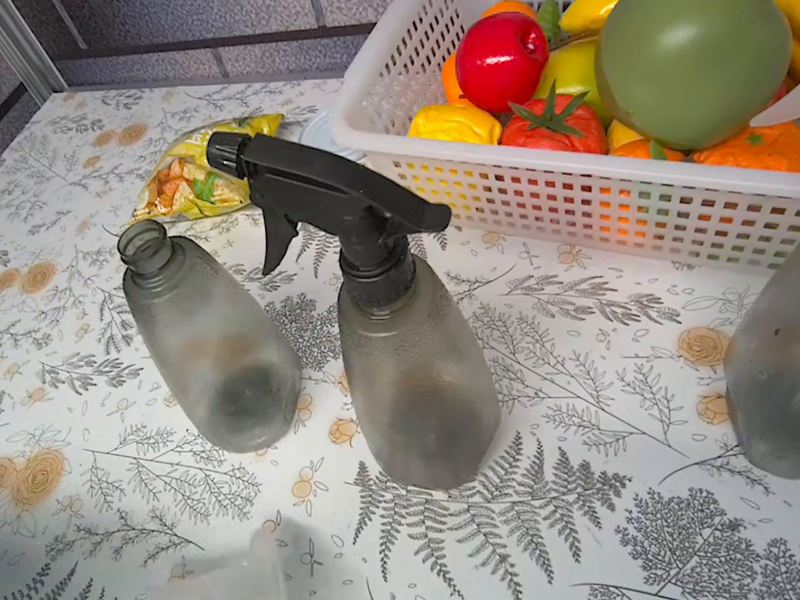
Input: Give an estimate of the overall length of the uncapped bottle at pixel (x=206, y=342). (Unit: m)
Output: Judging from the image, the uncapped bottle at pixel (x=206, y=342) is about 0.162 m long.
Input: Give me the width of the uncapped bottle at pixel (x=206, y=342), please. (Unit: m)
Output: A grasp on the uncapped bottle at pixel (x=206, y=342) requires a jaw opening of about 0.067 m.
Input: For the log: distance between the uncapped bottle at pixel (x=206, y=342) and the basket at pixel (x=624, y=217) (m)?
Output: The basket at pixel (x=624, y=217) lies at a distance from the uncapped bottle at pixel (x=206, y=342) of about 0.260 m.
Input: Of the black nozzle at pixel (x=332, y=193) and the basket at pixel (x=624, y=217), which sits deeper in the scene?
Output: Of the black nozzle at pixel (x=332, y=193) and the basket at pixel (x=624, y=217), the one with the larger depth is the basket.
